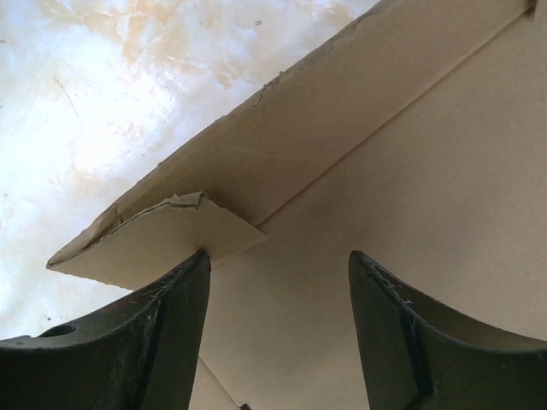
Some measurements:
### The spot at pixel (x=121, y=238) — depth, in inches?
about 4.9 inches

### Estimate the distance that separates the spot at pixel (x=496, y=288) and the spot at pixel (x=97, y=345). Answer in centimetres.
about 16.1 centimetres

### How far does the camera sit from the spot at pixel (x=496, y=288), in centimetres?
about 15.9 centimetres

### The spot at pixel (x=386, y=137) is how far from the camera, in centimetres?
about 16.1 centimetres

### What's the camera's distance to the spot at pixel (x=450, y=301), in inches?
about 6.3 inches

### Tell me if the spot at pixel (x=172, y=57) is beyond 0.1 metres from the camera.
yes

